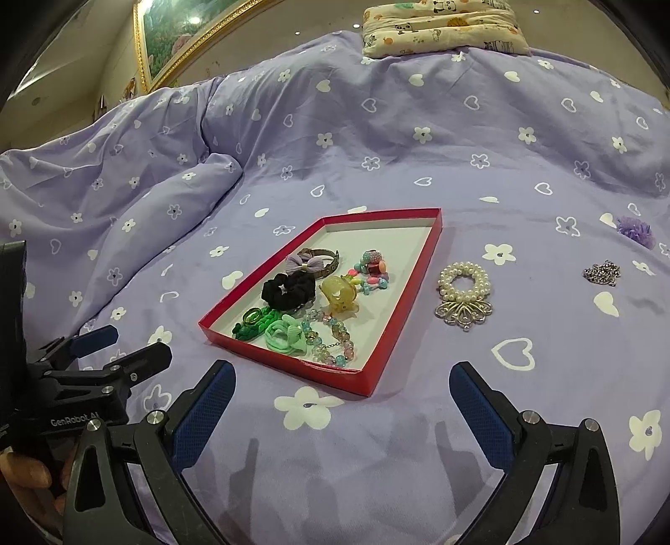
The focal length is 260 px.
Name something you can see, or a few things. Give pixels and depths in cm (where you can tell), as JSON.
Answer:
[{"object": "pearl bracelet", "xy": [464, 283]}, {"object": "silver chain", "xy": [603, 273]}, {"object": "patterned pillow", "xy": [440, 29]}, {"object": "red tray", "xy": [435, 234], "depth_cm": 30.9}]

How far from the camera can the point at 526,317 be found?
183mm

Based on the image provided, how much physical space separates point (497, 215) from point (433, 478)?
1.161 ft

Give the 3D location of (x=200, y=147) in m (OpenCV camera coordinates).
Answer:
(-0.534, -0.536, 0.772)

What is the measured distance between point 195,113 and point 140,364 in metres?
1.021

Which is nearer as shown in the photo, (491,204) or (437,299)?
(437,299)

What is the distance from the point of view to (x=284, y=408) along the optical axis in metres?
0.152

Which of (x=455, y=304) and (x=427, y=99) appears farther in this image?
(x=427, y=99)

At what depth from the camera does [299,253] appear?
1.155 ft

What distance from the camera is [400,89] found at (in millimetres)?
466

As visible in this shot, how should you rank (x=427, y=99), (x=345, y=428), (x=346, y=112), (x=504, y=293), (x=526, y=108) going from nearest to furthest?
(x=345, y=428), (x=504, y=293), (x=526, y=108), (x=427, y=99), (x=346, y=112)

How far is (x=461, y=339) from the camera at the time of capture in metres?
0.188

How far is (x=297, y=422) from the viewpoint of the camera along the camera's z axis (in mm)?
142

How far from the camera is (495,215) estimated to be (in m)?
0.323

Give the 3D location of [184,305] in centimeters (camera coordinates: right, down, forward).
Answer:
(-23.7, 2.6, 34.2)

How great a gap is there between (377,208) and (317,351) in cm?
33.5

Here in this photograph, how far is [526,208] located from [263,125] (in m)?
0.707

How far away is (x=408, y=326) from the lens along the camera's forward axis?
8.46 inches
